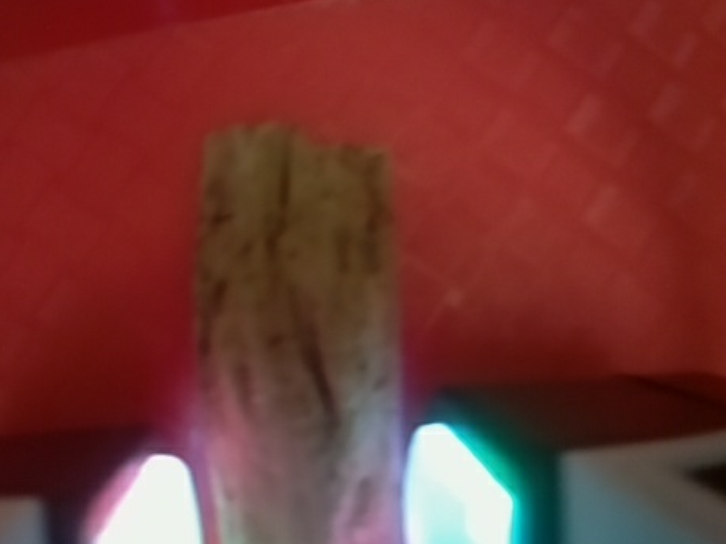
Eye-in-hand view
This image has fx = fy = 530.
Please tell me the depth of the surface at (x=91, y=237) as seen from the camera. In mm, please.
66 mm.
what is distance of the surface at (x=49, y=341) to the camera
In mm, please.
64 mm.
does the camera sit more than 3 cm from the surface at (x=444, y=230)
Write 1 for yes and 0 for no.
1
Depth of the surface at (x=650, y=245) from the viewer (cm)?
7.4 cm.
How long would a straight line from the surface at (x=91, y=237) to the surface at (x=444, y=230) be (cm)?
4.7 cm.
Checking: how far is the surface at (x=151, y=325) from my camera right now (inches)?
2.6 in.
